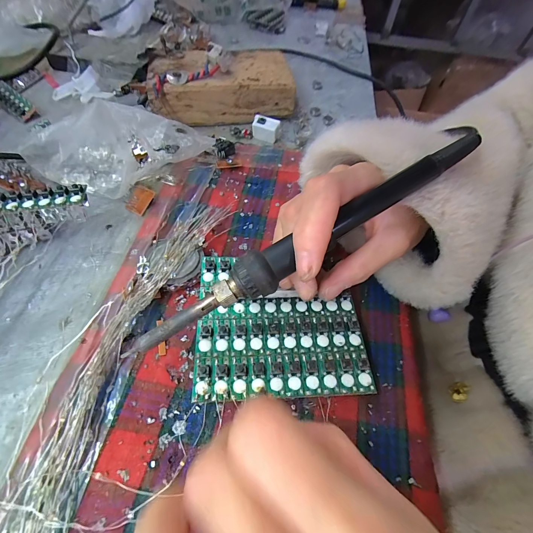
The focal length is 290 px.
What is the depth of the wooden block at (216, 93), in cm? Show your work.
Edge pixels: (146, 88), (296, 88)
True size ≈ 16.0 cm
Apparent size = 296 - 146 = 150 px
Depth = focal length × true size / apparent size = 290 × 16.0 / 150 = 30.9 cm
